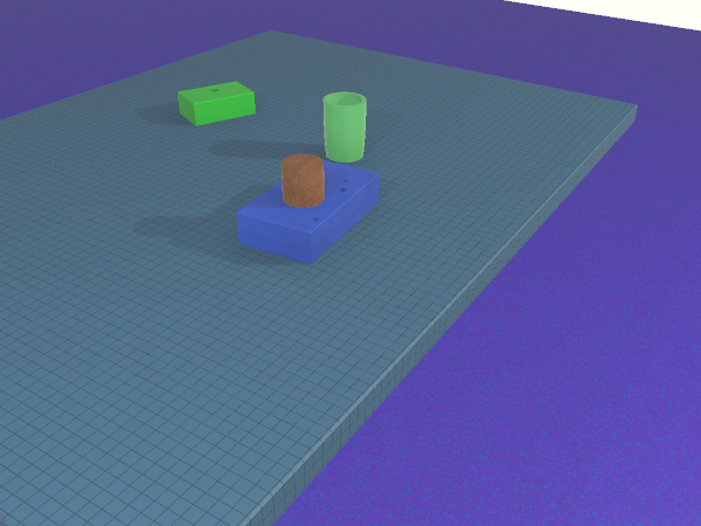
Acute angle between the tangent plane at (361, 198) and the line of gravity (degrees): 1°
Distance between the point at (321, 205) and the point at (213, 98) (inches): 14 inches
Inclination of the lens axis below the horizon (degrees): 32°
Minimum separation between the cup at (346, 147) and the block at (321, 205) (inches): 3 inches
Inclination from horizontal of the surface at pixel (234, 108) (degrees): 90°
